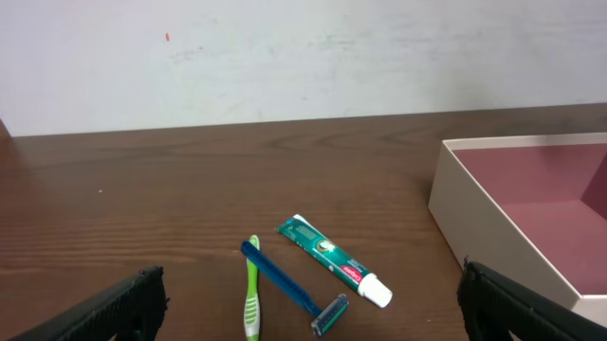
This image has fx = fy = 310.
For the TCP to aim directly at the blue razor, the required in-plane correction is 1 inch right and 6 inches down.
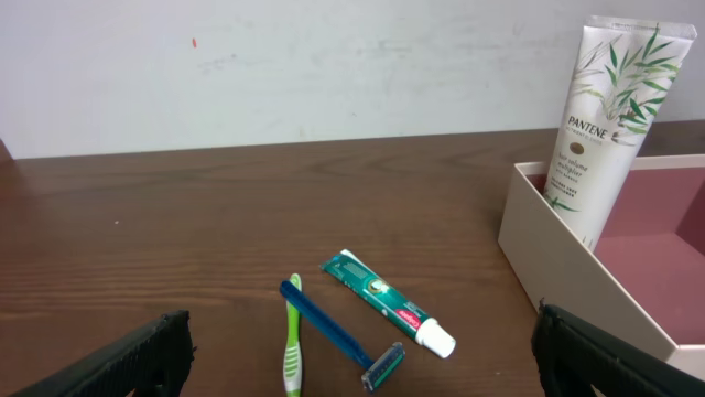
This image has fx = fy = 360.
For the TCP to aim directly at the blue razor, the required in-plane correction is 1 inch right and 6 inches down.
